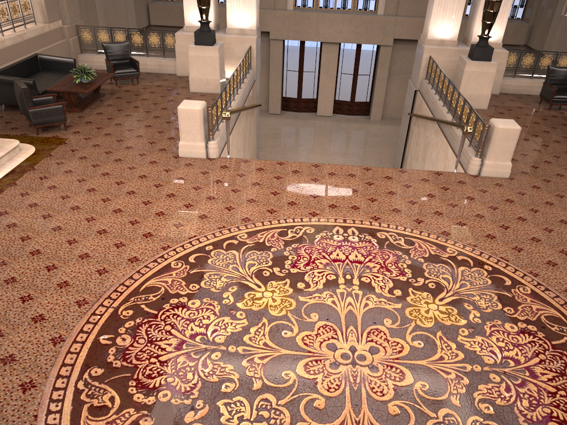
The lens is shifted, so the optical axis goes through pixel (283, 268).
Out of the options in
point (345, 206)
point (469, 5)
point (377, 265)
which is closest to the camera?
point (377, 265)

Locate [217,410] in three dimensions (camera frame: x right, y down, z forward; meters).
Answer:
(-0.52, 1.13, 3.87)

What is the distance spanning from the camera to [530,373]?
432 cm

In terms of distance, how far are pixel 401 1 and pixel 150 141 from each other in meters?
12.8

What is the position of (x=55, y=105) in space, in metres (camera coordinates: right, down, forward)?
(-3.93, -2.81, 8.39)

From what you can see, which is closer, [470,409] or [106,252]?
[470,409]

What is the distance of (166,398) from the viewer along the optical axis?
394 centimetres

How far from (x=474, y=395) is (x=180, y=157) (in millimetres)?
5799

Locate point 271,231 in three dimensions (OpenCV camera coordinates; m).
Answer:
(-0.16, -0.47, 6.15)

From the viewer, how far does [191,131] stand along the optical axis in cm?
773

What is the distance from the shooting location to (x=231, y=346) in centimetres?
446

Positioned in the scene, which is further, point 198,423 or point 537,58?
point 537,58

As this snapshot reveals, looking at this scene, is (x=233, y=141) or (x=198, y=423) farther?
(x=233, y=141)

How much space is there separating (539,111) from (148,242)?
30.7 ft

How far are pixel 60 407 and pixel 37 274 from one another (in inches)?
76.0

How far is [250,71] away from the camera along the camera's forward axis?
1171cm

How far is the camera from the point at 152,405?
3881mm

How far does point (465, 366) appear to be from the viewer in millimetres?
4363

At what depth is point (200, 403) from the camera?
3.92 m

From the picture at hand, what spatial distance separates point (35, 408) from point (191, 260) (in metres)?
2.30

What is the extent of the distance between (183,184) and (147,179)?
0.57 meters

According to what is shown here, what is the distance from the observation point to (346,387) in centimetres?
411

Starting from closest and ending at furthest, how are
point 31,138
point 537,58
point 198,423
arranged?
point 198,423, point 31,138, point 537,58
